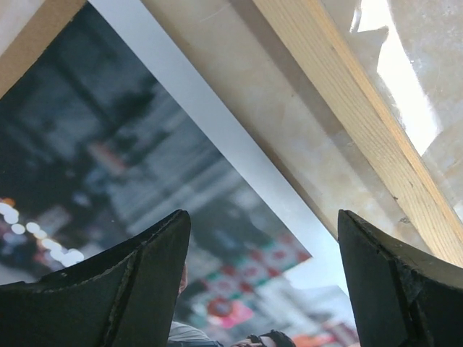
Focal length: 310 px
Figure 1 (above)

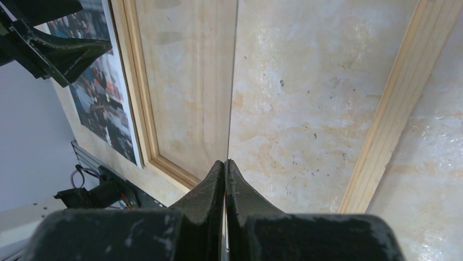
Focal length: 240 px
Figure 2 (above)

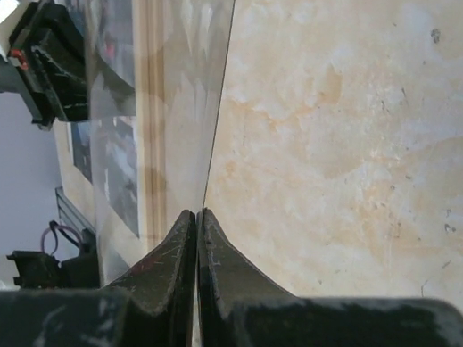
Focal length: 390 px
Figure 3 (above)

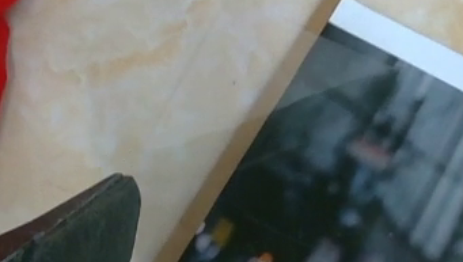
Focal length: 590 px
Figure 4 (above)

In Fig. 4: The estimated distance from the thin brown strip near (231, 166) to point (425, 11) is 130 mm.
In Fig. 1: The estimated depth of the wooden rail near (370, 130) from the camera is 144 mm.
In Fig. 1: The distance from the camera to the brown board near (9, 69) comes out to 157 mm.
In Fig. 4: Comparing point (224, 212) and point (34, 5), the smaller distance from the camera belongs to point (224, 212).
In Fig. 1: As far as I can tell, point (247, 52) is 137 mm from the camera.
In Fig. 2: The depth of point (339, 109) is 190 mm.
